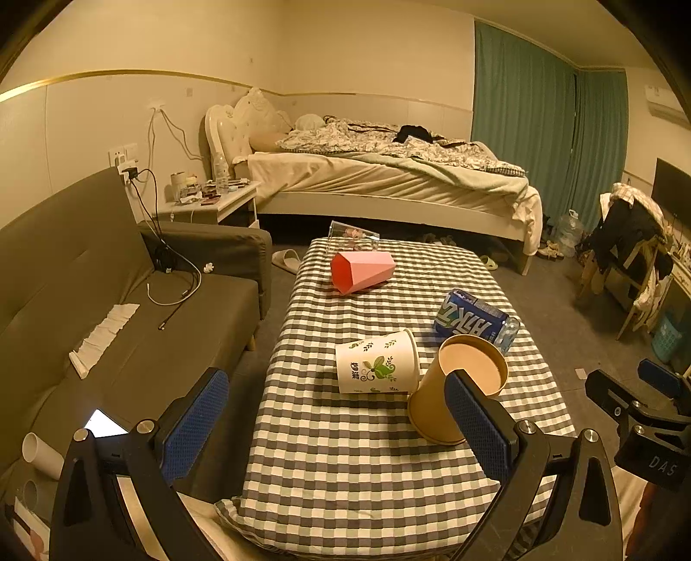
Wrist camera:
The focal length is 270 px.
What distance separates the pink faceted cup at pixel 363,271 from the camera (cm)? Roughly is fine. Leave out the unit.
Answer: 41
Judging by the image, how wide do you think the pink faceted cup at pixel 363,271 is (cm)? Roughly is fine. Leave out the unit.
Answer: 6
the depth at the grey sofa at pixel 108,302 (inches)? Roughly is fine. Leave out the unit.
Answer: 26
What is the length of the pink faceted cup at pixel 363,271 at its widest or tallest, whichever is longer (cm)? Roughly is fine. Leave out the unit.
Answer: 11
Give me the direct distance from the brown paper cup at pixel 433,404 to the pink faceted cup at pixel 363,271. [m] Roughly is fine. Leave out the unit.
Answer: 0.24
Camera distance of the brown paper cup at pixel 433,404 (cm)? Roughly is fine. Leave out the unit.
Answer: 22
